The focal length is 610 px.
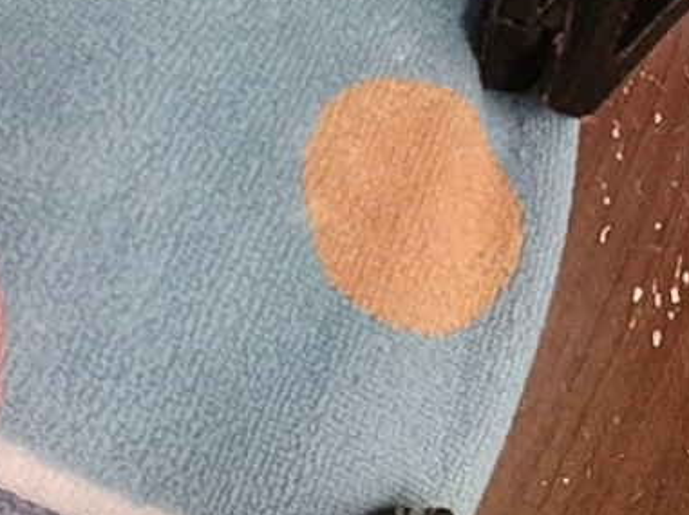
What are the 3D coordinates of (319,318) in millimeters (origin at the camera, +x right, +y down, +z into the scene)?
(-4, 9, 92)

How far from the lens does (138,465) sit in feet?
0.247

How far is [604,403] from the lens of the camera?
0.425 ft

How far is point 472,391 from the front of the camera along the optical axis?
0.103 meters

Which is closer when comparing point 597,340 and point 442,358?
point 442,358

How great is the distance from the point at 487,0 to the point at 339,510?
96mm

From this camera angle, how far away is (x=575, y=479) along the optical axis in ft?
0.400

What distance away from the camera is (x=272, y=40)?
0.096 metres

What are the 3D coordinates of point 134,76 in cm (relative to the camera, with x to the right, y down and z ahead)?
(-3.1, -2.6, 8.4)

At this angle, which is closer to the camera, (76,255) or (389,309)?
(76,255)

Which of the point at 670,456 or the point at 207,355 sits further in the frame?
the point at 670,456

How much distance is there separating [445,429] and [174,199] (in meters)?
0.058

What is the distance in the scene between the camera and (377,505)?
91 millimetres

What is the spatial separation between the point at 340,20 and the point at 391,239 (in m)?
0.040

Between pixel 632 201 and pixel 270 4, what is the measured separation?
10.4cm

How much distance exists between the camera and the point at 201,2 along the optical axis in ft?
0.296

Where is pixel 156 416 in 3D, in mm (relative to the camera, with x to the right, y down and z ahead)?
(-25, 21, 78)

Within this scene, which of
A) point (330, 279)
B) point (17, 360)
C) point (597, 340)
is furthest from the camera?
point (597, 340)

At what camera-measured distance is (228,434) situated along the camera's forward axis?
0.269 ft

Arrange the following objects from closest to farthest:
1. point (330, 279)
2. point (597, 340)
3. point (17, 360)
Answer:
point (17, 360) < point (330, 279) < point (597, 340)

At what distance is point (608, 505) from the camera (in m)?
0.125

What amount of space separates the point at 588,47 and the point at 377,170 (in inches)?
1.72
